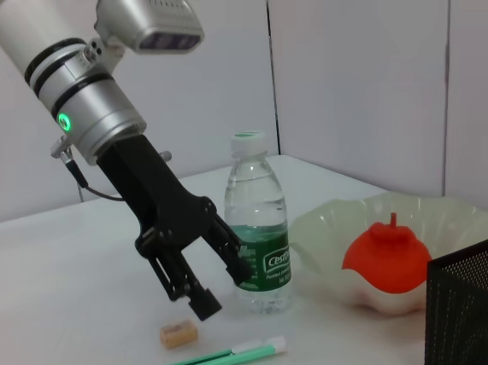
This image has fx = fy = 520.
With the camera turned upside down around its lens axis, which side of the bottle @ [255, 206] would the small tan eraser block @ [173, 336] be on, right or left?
right
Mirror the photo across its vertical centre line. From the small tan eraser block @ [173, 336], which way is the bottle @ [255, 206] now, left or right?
left
